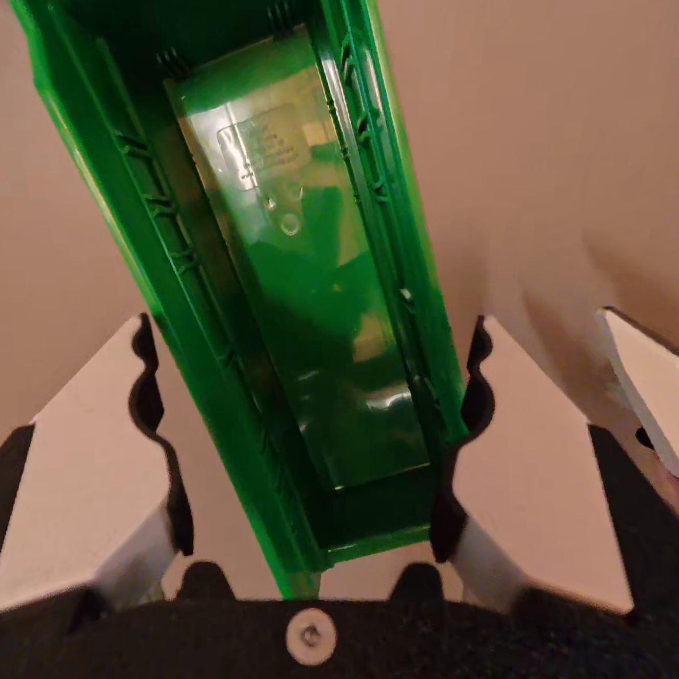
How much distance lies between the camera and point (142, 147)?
0.164 m

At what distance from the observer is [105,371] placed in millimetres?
97

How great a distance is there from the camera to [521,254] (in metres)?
0.278

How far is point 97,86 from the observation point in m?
0.144

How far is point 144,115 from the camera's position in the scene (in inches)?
6.83

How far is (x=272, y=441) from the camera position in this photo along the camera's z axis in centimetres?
20.4

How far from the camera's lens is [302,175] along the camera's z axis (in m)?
0.213

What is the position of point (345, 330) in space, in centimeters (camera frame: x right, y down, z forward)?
(0.2, -0.4, 23.8)

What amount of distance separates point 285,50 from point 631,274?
25.1 cm

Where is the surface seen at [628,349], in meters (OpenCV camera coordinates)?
(0.091, 0.004, 0.137)

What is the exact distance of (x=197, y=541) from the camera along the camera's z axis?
34.1cm

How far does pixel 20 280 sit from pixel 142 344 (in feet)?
0.738

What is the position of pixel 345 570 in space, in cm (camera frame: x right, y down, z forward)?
(0.4, 20.5, 35.9)

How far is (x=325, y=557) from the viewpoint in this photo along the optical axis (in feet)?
0.767
